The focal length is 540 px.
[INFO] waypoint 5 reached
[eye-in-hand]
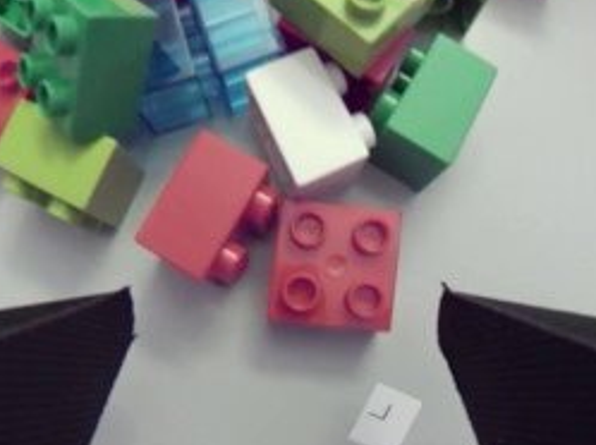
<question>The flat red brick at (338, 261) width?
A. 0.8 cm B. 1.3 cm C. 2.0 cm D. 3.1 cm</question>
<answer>D. 3.1 cm</answer>
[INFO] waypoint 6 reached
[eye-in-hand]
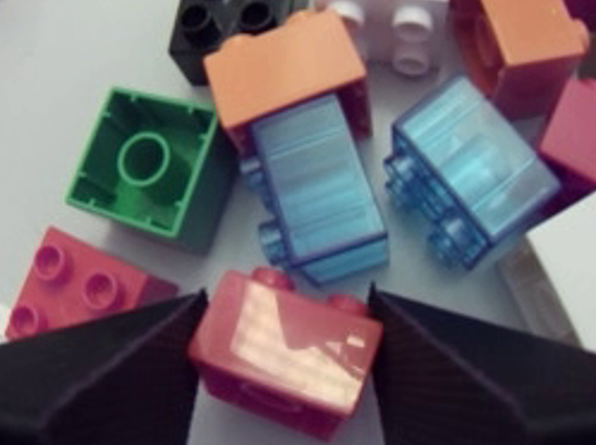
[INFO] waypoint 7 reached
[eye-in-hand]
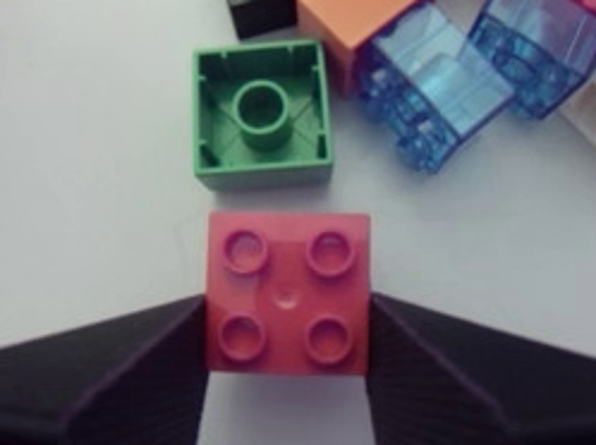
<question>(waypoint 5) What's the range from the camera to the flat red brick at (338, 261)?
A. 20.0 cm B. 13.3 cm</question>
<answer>B. 13.3 cm</answer>
